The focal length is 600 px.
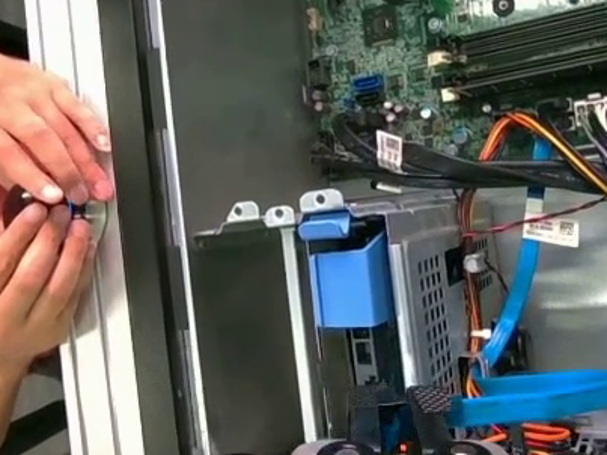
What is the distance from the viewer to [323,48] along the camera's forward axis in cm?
35.9

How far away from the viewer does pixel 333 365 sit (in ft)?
0.71

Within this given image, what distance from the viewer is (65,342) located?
53.4cm

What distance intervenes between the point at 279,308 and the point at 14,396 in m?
0.38

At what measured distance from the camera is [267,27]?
32.0cm

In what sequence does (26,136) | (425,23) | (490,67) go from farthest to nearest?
1. (26,136)
2. (425,23)
3. (490,67)

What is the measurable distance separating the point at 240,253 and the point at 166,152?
0.231 feet

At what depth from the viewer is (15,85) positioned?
488 mm

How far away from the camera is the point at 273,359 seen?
302 millimetres

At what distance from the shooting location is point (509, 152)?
0.946 feet

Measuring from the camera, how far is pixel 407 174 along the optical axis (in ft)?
0.90

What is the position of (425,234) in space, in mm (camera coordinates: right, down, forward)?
(48, 3, 233)

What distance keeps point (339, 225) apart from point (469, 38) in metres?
0.16

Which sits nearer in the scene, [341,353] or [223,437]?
[341,353]

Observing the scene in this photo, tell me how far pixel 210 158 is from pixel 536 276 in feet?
0.62

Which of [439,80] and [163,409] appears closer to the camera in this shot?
[163,409]

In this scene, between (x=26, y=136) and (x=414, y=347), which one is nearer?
(x=414, y=347)

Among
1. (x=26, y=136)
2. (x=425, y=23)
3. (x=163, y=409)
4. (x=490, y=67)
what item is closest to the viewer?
(x=163, y=409)

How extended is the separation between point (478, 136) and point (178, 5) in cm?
16.7

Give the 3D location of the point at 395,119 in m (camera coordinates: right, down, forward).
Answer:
(0.052, -0.060, 0.330)

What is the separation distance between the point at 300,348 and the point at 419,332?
0.04 metres

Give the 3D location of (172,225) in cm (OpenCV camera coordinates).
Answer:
(-4.9, -0.1, 23.1)

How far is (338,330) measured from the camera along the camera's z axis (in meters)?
0.21
